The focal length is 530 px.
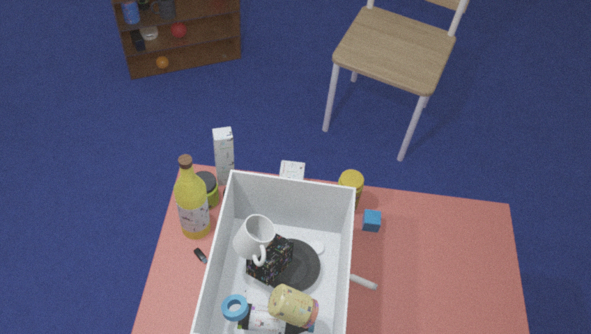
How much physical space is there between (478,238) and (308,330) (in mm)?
553

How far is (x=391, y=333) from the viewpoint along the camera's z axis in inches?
50.45

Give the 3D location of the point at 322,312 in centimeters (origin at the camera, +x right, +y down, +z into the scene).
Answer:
(6.5, 35.6, 129.7)

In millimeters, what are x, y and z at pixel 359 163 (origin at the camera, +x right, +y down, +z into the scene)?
(293, -14, 2445)

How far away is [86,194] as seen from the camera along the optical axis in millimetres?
2248

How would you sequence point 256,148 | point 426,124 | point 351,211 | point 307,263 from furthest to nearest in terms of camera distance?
point 426,124, point 256,148, point 307,263, point 351,211

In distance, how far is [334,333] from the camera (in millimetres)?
1207

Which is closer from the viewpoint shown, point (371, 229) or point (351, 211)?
point (351, 211)

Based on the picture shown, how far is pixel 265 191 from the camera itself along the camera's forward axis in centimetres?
131.0

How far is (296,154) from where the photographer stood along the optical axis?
2.453 metres

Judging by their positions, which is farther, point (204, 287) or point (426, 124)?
point (426, 124)

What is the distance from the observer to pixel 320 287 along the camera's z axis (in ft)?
4.384

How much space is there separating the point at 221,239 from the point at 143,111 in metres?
1.468

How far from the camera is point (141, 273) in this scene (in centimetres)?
205.6

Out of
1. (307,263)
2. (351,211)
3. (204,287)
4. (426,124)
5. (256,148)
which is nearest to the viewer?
(204,287)

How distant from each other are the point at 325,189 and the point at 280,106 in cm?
140.0

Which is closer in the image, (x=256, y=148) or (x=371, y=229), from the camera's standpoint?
(x=371, y=229)

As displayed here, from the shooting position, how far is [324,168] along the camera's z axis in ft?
7.922

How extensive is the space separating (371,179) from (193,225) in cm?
122.9

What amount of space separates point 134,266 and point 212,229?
803mm

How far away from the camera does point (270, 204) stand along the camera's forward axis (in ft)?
4.458

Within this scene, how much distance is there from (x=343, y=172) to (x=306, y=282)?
29.9cm

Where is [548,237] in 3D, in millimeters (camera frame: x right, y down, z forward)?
(1085, 304, 2282)
